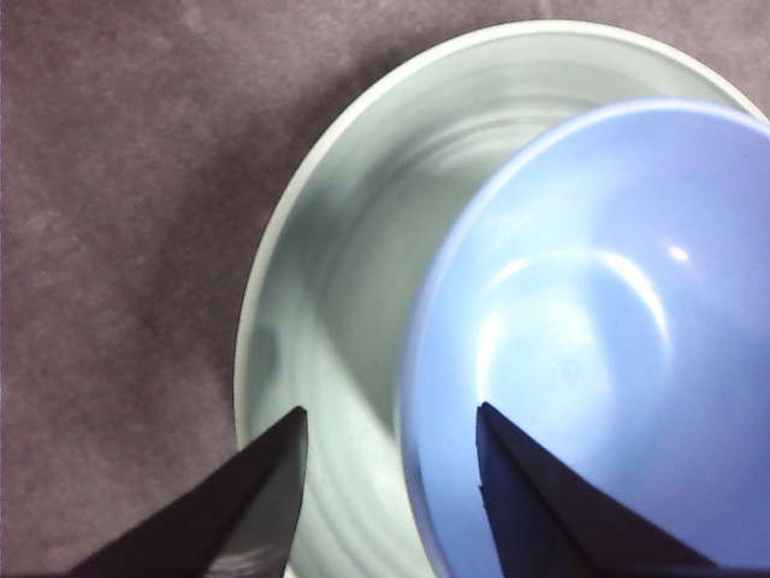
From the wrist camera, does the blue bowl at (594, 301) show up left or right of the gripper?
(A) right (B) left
A
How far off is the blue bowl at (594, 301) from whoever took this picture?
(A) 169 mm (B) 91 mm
A
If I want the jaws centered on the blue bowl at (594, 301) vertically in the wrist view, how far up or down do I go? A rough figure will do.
up by 8 mm
